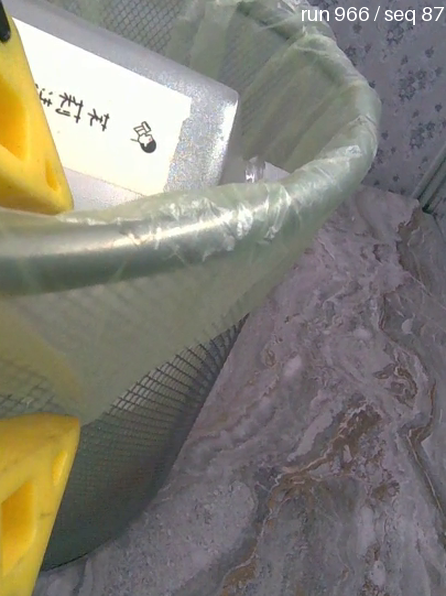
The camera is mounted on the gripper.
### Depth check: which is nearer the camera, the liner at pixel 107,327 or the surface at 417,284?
the liner at pixel 107,327

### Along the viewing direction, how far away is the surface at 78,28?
12.7 centimetres

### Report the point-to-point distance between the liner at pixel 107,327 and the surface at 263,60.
18.1 centimetres

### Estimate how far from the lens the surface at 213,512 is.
31.2 centimetres

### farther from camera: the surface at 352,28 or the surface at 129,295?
the surface at 352,28

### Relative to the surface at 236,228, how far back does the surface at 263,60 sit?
13.1 centimetres

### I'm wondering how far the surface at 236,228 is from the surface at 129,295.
2.2 centimetres

